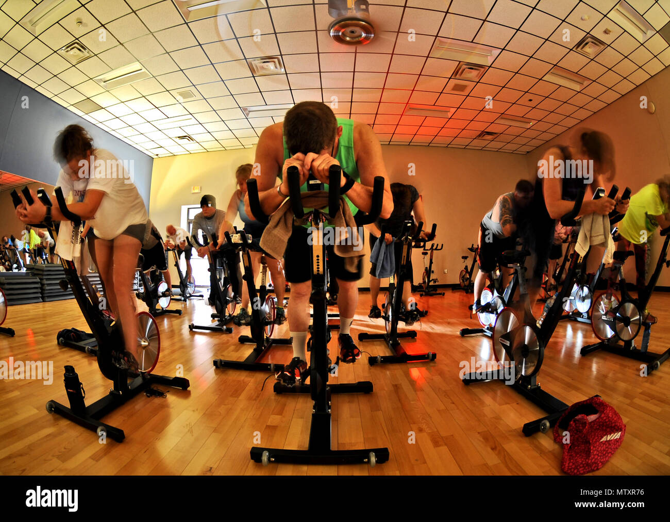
I'd like to know the distance between the blue towel at [383, 258] and the stationary exercise bike at [321, 330]. In meters, please. Roughly is fine.
approx. 1.7 m
what's the real distance the white towel at [596, 235] to the red handbag at [588, 435]
In meters, please. Roughly is fine.
approx. 1.0 m
If I'm looking through this camera, how far away is the white towel at [596, 235]? In meters, please. Roughly is fine.
approx. 1.5 m
